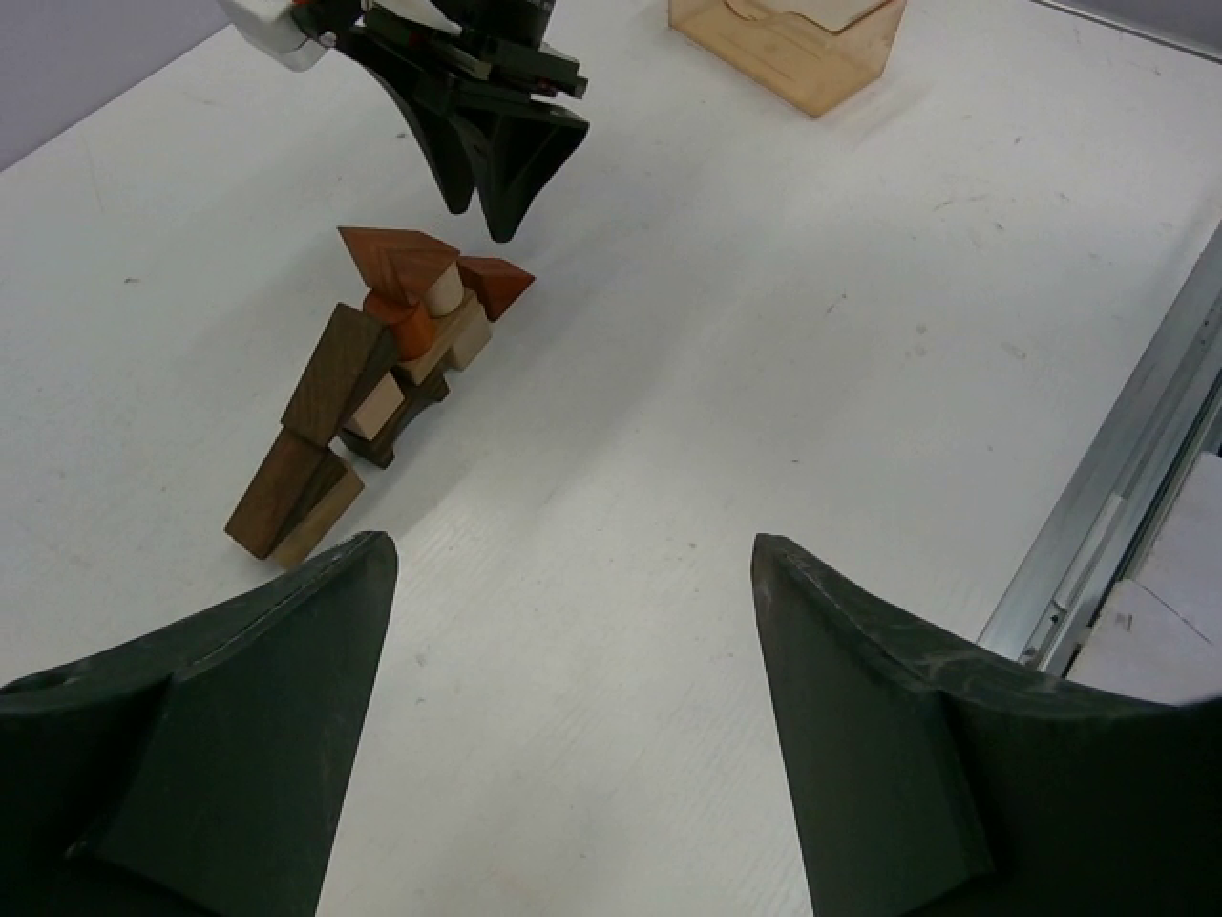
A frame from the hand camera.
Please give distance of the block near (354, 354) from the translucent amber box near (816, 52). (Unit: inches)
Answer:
They're about 14.2 inches apart.
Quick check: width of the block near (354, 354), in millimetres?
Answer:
About 31 millimetres across.
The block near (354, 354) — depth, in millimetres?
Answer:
The depth is 349 millimetres.
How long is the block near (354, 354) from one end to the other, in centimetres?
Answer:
Roughly 6.4 centimetres at its longest.
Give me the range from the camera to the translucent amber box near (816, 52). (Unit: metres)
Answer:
I'd estimate 0.484 metres.
